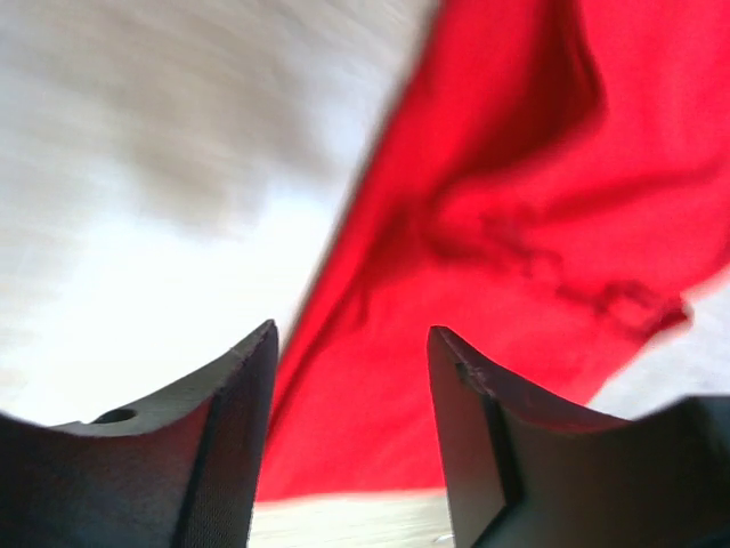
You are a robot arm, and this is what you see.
the point at <209, 175> depth	0.152 m
shallower of the point at <349, 381> and the point at <50, 329>	the point at <50, 329>
the point at <422, 315> distance from viewpoint	0.229 m
range to the point at <491, 378>	0.095 m
the point at <463, 34> camera distance	0.152 m
